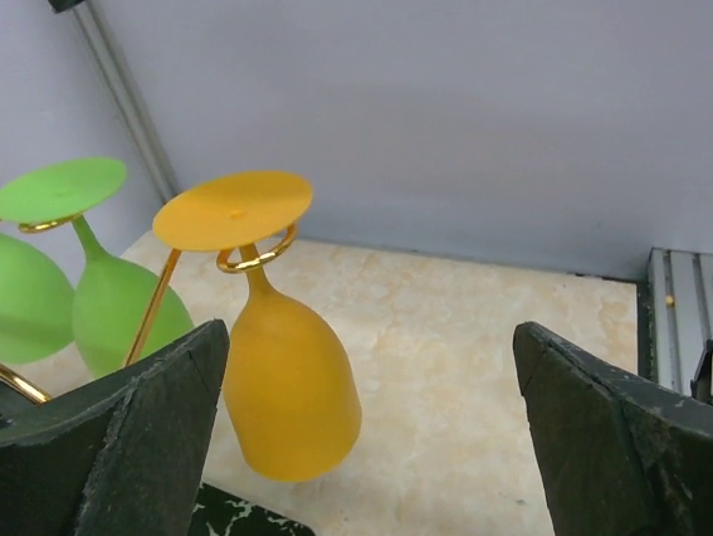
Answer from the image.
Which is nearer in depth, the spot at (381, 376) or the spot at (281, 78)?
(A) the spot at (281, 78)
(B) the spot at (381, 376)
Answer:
B
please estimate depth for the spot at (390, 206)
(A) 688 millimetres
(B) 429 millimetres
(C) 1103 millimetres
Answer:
A
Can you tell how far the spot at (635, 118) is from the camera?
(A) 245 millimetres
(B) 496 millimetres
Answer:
B
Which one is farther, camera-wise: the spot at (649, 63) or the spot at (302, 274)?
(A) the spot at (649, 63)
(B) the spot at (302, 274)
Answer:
B
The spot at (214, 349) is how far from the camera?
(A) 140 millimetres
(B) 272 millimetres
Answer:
A
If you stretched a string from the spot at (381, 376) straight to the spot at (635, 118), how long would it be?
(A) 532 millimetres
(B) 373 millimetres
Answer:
B
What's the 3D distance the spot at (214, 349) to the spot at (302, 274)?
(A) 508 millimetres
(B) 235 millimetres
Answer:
A
